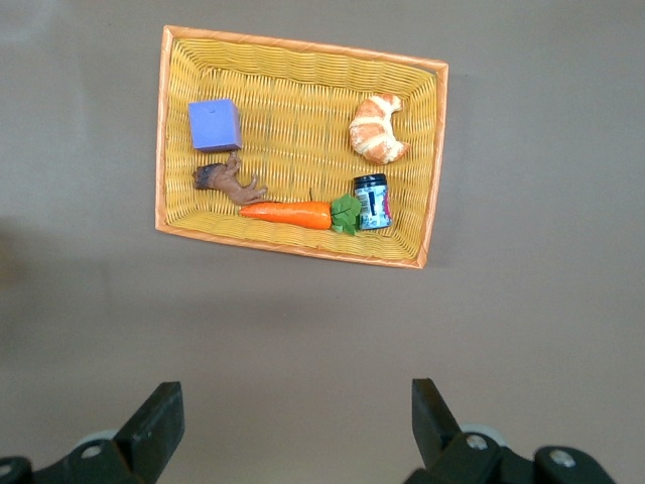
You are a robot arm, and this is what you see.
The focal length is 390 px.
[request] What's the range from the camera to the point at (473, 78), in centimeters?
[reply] 58.7 cm
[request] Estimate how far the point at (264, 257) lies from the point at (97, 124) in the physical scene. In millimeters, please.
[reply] 335 mm
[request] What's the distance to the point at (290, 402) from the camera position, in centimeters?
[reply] 64.3 cm
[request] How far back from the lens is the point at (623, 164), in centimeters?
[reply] 59.3 cm
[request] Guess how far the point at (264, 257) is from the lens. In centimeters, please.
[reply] 62.0 cm
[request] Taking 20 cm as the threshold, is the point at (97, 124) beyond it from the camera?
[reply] yes
